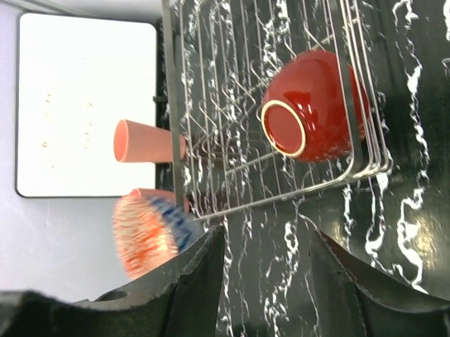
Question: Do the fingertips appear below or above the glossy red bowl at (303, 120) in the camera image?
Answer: Below

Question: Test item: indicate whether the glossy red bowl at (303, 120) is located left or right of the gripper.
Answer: Right

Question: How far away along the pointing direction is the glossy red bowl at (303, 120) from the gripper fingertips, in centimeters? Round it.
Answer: Roughly 16cm

